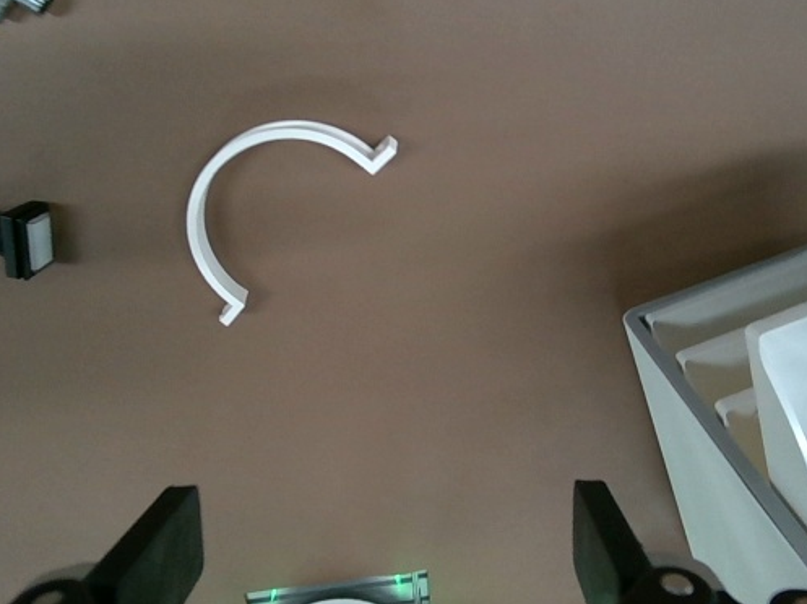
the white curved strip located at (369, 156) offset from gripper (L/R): 3 centimetres left.
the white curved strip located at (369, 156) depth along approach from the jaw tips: 30 centimetres.
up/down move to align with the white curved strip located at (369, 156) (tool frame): 11 centimetres up.
